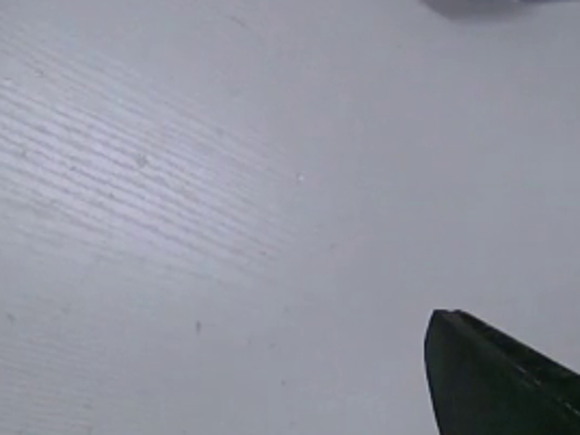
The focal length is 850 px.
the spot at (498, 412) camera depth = 12.0 cm
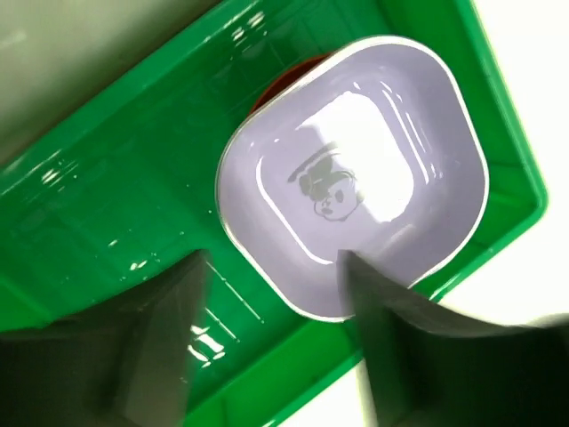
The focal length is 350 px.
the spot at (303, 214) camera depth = 25.5 cm
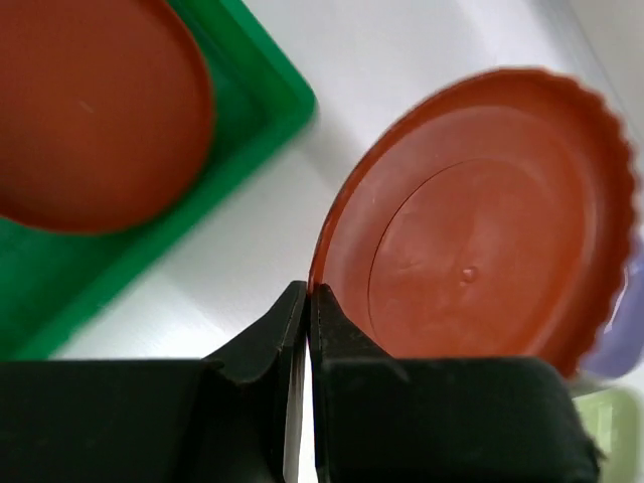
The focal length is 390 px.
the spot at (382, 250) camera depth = 14.9 cm
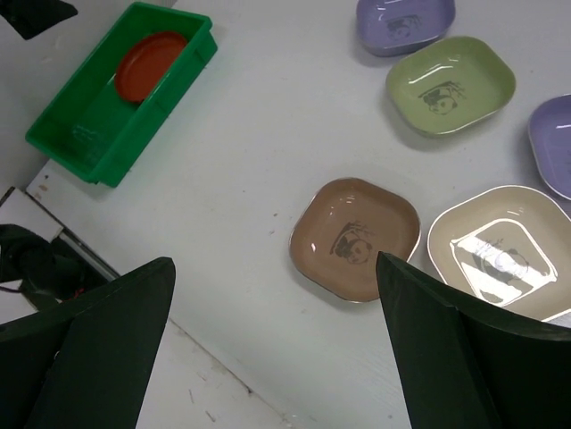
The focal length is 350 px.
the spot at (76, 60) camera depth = 72.7 cm
